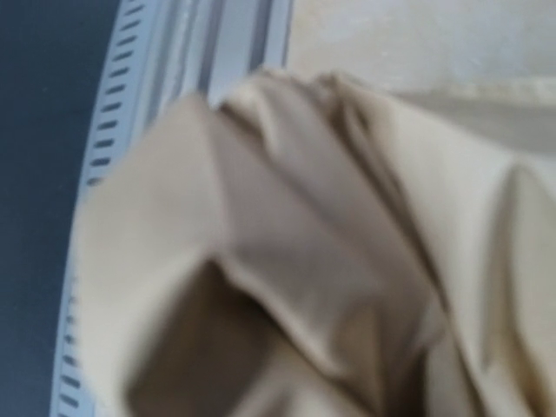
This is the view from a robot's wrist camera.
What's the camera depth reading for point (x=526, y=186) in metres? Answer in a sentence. In camera coordinates, point (x=526, y=186) has a depth of 0.083 metres.
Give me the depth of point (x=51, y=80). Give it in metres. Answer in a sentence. From the lens, point (x=51, y=80) is about 0.294 metres away.
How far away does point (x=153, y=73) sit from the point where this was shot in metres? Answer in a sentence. The camera's distance to point (x=153, y=73) comes out to 0.232 metres.
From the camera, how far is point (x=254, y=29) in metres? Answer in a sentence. The camera's distance to point (x=254, y=29) comes out to 0.199 metres.
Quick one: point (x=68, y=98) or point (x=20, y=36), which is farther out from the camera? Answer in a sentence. Checking point (x=20, y=36) against point (x=68, y=98), the farther from the camera turns out to be point (x=20, y=36).
